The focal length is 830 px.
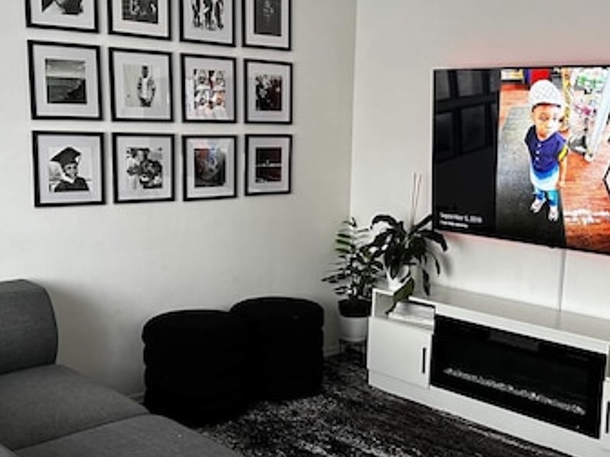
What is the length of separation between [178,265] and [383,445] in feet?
4.64

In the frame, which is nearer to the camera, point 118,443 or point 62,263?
point 118,443

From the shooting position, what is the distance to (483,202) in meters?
4.26

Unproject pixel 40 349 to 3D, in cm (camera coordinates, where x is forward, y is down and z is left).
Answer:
(344, 50, 109)

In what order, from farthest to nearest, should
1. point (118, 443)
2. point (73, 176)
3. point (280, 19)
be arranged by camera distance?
point (280, 19) → point (73, 176) → point (118, 443)

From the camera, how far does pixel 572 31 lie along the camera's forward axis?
4038 mm

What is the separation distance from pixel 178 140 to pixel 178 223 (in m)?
0.42

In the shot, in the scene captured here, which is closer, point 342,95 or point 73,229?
point 73,229

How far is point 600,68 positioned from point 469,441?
5.87ft

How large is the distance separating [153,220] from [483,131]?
1713 mm

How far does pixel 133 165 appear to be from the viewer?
13.4ft

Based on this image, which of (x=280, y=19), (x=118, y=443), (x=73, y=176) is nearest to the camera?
(x=118, y=443)

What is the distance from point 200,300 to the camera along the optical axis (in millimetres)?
4460

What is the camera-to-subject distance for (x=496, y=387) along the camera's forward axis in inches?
157

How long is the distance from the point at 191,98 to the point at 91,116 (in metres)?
0.57

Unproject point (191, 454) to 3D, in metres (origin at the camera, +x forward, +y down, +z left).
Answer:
(2.60, 0.71, 0.36)

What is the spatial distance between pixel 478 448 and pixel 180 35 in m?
2.45

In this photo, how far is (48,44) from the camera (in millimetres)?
3747

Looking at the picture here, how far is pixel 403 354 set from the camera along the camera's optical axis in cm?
435

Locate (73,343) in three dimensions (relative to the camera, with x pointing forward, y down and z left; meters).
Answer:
(3.99, 0.55, 1.11)

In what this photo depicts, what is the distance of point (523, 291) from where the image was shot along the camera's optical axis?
169 inches

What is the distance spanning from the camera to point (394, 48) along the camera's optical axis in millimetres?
4838

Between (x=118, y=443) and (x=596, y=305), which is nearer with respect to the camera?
(x=118, y=443)
